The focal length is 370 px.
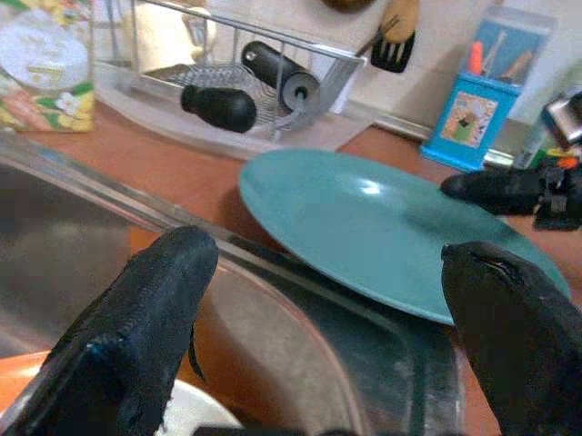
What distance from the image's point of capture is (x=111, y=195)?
0.257 metres

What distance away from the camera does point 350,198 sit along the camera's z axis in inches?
13.09

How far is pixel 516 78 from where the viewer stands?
57.3 cm

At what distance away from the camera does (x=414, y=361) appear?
7.46 inches

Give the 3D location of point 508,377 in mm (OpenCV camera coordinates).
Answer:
(42, 31, 72)

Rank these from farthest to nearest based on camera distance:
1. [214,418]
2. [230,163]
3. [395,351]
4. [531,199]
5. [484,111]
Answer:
[484,111] > [230,163] > [531,199] > [214,418] > [395,351]

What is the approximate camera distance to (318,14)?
72.4 cm

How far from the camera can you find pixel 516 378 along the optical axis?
0.227 feet

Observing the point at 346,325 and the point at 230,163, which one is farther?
the point at 230,163

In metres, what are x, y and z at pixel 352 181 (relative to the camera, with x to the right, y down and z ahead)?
(0.055, -0.036, 0.347)

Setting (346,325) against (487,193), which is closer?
(346,325)

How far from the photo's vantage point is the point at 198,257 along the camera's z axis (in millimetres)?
91

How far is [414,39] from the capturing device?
0.666m

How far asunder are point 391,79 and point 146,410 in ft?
2.476

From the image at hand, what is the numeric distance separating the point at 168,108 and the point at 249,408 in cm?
31.3

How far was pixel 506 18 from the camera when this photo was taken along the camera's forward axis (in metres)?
0.577

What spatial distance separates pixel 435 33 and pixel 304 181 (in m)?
0.518

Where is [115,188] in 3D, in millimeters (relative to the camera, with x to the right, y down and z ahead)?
(-131, -23, 267)

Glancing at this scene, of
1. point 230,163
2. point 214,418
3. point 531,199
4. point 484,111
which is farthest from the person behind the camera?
point 484,111

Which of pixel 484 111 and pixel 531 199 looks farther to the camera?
pixel 484 111

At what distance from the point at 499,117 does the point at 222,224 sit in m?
0.511

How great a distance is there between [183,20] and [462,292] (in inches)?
18.55

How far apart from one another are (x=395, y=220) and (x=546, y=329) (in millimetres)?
260
